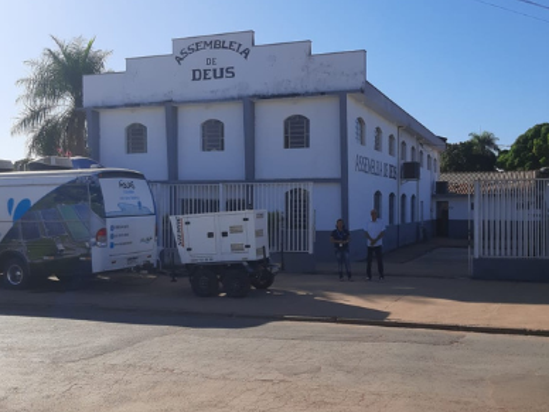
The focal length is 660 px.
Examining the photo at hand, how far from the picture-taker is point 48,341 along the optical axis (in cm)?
976

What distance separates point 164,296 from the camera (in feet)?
47.4

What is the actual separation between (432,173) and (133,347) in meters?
31.4

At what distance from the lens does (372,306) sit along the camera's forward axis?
12.6m

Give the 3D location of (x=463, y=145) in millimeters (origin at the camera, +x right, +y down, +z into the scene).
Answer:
(17914, -5771, 62852)

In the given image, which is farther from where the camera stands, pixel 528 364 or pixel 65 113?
pixel 65 113

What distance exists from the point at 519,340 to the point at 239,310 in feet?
16.4

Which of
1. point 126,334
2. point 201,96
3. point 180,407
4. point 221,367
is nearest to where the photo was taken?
point 180,407

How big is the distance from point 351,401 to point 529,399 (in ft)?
5.85

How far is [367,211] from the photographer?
2226 centimetres

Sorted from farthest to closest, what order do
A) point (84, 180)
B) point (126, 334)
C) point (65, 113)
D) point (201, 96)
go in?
1. point (65, 113)
2. point (201, 96)
3. point (84, 180)
4. point (126, 334)

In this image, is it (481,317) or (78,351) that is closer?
(78,351)

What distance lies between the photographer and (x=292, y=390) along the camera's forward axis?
7.02 m

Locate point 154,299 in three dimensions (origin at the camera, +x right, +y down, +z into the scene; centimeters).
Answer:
(-254, 198, 1403)

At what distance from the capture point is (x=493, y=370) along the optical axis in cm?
786

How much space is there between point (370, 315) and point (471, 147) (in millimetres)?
54006

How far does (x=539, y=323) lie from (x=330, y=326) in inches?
134

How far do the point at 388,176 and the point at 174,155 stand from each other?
28.4 feet

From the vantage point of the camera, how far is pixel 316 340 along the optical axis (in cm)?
970

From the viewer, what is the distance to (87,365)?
820cm

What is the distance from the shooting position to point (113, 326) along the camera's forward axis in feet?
36.4

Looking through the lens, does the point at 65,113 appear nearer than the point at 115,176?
No

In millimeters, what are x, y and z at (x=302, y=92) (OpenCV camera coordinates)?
(841, -3452, 20208)
